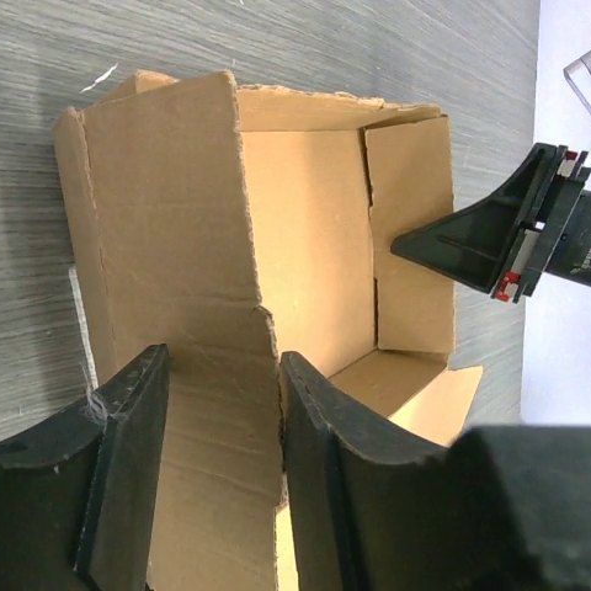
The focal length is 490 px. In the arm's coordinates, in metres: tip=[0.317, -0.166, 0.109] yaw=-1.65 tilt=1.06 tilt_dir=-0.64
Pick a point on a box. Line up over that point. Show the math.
Box: at (238, 214)
Spot straight below the gripper: (219, 352)
Gap right in the image ≈ -0.005 m (measured parallel to the ground, though from here the point appears right of the landing spot)
Gap up in the image ≈ 0.041 m
Image right, in the arm's axes = (cos(yaw), sin(yaw)) = (cos(-1.65), sin(-1.65)) = (-0.079, -0.997)
Image up, in the arm's axes = (-sin(yaw), cos(yaw)) = (0.997, -0.079)
Move = gap right · image right + gap up · image up = -0.005 · (-0.079, -0.997) + 0.041 · (0.997, -0.079) = (0.041, 0.002) m
Target = tip + move = (0.317, -0.166) + (0.041, 0.002) = (0.358, -0.164) m
Length of the move = √(0.041² + 0.002²) = 0.041 m
Lined up before moving (within 0.02 m)? 0.041 ≥ 0.02, so no
